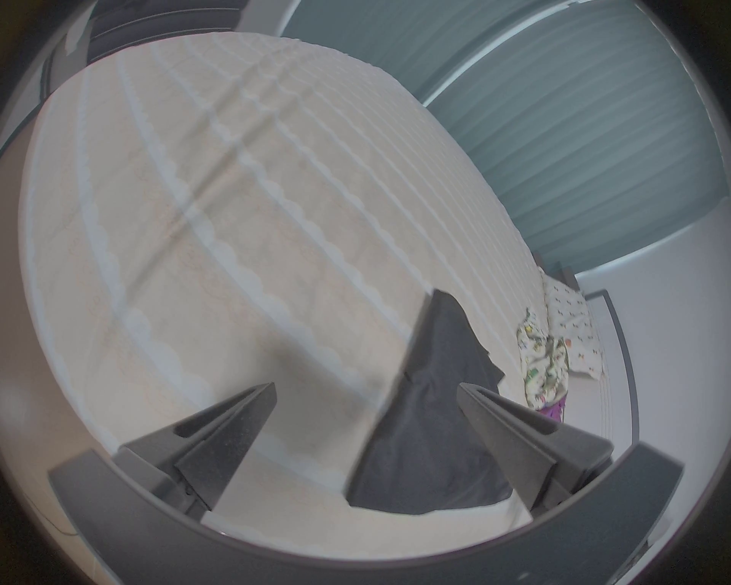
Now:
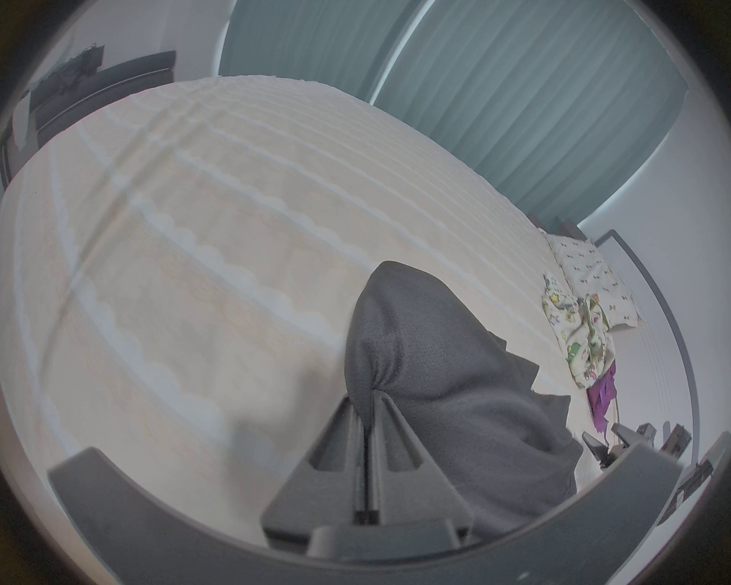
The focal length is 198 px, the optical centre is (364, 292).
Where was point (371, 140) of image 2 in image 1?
[422, 153]
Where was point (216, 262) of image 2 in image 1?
[319, 237]
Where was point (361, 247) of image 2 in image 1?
[405, 252]
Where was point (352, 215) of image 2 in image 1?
[403, 225]
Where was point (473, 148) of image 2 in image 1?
[504, 177]
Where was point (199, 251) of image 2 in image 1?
[307, 224]
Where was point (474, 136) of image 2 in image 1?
[509, 166]
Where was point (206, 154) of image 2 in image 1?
[301, 135]
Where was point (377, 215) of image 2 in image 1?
[418, 229]
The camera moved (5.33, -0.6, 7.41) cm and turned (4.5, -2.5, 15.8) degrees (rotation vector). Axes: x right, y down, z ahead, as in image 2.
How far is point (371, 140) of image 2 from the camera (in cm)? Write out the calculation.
Same point in image 1: (422, 153)
Lens distortion: too large to triangulate
Depth ≈ 37.9 cm
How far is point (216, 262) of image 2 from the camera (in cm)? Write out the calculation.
Same point in image 1: (319, 237)
Lens distortion: too large to triangulate
Depth ≈ 11.2 cm
